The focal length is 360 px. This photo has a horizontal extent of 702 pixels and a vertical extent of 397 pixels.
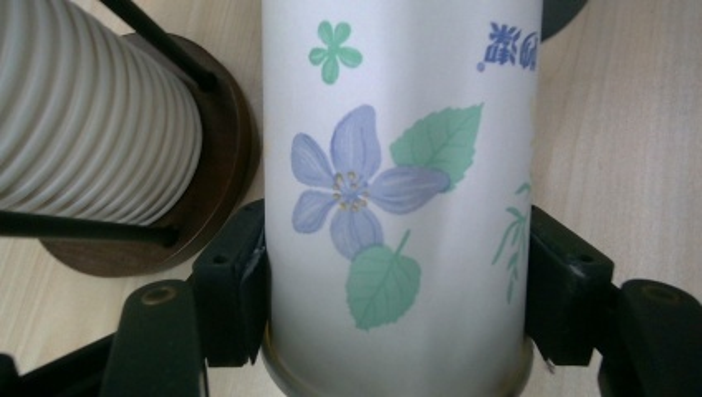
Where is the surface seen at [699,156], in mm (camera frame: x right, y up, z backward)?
(117, 14, -120)

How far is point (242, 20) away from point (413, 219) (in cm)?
15.5

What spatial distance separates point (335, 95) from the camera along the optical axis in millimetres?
48

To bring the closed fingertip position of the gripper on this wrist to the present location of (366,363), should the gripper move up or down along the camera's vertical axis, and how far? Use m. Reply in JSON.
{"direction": "down", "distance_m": 0.016}

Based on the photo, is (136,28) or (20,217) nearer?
(20,217)

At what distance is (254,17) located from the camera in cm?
16.4

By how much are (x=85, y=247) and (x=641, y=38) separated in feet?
0.750

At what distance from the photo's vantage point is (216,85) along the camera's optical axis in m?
0.146

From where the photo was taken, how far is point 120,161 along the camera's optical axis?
0.109m

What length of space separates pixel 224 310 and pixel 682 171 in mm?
148

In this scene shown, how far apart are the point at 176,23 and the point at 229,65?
0.039 metres

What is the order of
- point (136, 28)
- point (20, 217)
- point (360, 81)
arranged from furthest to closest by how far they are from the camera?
point (136, 28) → point (20, 217) → point (360, 81)

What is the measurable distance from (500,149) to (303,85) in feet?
0.095

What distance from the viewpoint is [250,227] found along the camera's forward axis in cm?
7.5

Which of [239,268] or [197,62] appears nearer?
[239,268]

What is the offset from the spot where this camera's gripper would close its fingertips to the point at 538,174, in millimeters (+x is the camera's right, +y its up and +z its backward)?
(58, 16, -15)

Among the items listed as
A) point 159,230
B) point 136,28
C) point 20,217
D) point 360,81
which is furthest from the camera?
point 159,230

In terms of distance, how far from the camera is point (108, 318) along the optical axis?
150 mm

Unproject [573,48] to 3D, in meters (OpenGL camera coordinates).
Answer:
(0.083, 0.056, -0.133)

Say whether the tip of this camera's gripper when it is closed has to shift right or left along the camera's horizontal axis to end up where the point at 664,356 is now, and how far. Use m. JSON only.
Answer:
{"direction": "right", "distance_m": 0.029}

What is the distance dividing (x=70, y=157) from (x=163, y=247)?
0.053m

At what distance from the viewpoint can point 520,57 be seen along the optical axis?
0.050 metres

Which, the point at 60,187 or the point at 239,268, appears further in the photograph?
the point at 60,187

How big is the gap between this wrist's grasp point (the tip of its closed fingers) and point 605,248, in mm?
77

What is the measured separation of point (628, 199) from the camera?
12.2 centimetres

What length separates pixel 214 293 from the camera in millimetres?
63

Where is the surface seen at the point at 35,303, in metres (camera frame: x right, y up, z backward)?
(-0.140, -0.046, -0.158)
